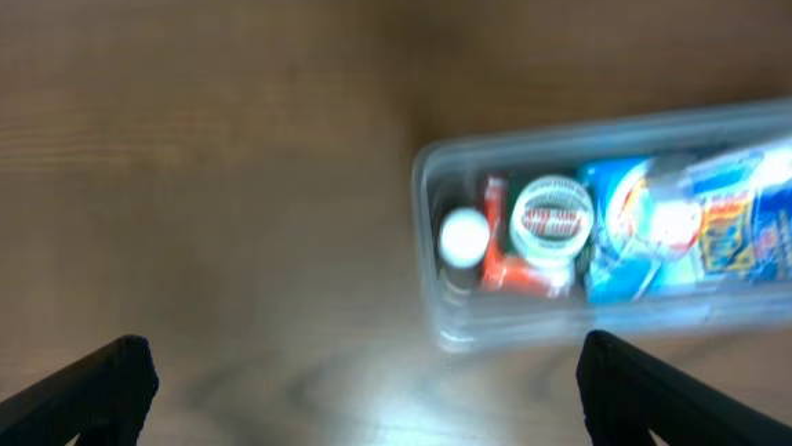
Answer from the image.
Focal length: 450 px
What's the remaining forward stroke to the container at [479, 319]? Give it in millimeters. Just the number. 228
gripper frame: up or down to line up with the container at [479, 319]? down
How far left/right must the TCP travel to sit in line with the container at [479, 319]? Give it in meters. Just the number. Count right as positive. 0.106
